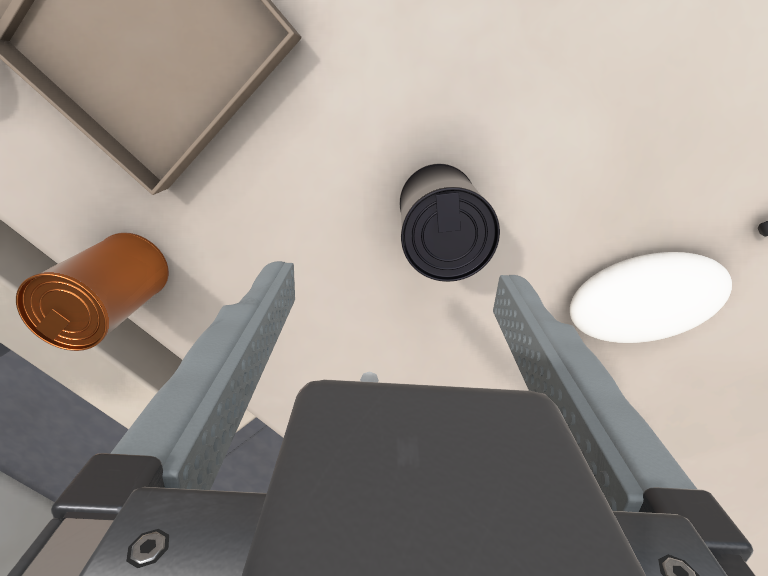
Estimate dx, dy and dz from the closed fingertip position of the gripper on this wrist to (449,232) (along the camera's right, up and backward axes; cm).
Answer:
(3.7, 3.5, -9.5)

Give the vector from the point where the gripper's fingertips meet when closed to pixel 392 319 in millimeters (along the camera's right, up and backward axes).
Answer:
(3, -30, -221)

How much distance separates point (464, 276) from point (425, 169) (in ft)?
0.325

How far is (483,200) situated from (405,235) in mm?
52

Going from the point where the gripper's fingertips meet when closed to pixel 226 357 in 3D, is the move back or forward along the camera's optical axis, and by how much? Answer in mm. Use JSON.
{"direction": "back", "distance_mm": 63}

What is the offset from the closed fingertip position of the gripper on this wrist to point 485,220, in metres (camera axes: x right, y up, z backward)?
(0.058, 0.042, -0.090)

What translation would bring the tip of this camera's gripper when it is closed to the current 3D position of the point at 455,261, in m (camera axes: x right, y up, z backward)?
(0.042, 0.017, -0.103)

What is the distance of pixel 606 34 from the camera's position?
289mm

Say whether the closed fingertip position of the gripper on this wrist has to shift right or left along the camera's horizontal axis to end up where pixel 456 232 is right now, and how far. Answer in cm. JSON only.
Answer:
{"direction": "right", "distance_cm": 4.1}

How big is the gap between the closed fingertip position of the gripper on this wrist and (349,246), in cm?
19.8

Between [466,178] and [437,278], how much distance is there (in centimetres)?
8.6

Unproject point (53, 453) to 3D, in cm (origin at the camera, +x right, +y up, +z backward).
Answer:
(-119.9, -60.0, -151.3)

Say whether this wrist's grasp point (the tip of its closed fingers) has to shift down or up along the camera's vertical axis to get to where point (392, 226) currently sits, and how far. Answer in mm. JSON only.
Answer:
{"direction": "up", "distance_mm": 52}

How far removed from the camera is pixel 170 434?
81 millimetres

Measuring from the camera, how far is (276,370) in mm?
419

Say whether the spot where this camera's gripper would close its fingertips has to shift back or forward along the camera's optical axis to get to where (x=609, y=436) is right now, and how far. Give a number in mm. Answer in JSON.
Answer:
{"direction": "back", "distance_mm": 80}

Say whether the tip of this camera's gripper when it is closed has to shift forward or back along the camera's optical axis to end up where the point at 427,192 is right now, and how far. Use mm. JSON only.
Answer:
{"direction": "forward", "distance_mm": 88}

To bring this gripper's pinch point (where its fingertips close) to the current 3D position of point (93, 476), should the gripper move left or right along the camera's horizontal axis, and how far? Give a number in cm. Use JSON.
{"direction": "left", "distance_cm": 5.3}

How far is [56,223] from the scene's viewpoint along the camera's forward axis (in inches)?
14.07

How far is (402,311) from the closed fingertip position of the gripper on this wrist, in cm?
21.9
